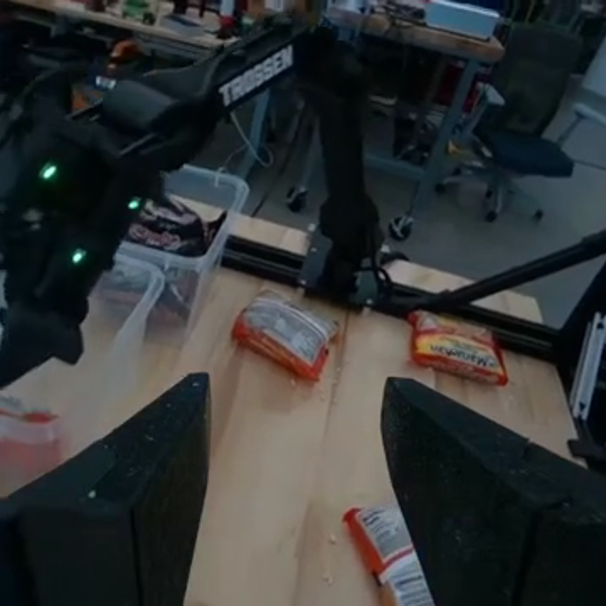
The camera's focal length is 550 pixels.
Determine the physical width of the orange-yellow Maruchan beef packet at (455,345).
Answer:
That'd be about 12.8 cm.
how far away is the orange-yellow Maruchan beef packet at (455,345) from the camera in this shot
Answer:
About 78.0 cm from the camera.
